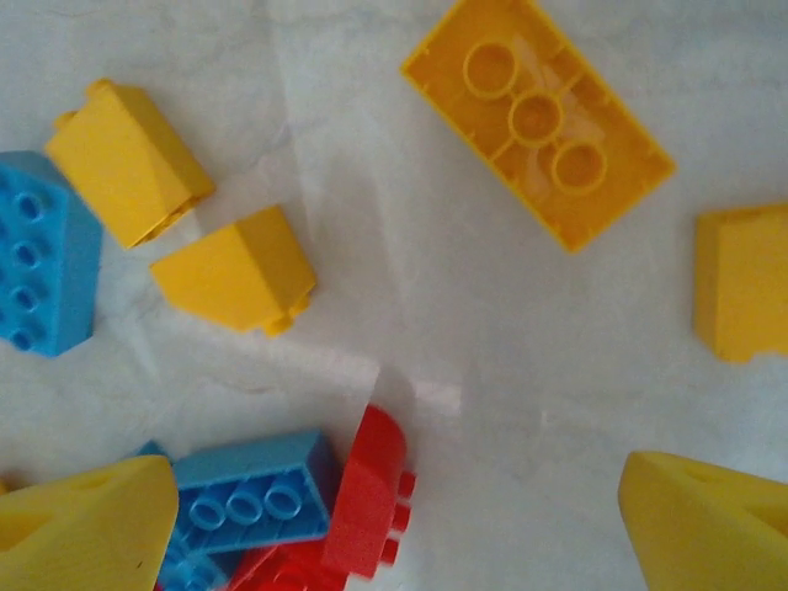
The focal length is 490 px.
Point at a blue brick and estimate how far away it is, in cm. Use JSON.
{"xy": [266, 491], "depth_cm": 17.1}
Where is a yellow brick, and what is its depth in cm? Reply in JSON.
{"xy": [244, 277], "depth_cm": 13.2}
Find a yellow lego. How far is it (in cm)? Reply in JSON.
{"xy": [505, 76], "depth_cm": 11.5}
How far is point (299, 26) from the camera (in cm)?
13.7
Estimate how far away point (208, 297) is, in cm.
13.6
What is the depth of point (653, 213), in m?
0.138
